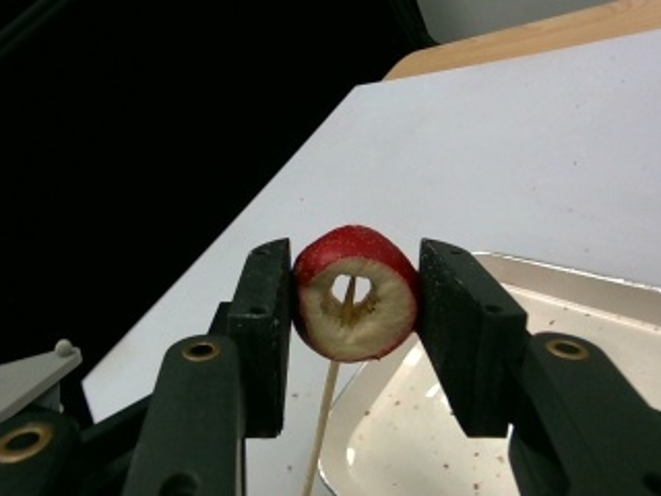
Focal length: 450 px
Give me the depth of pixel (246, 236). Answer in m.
0.500
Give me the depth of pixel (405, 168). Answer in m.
0.401
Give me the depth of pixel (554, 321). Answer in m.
0.220
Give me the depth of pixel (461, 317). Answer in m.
0.079
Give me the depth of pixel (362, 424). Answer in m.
0.246
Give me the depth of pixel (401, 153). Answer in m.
0.422
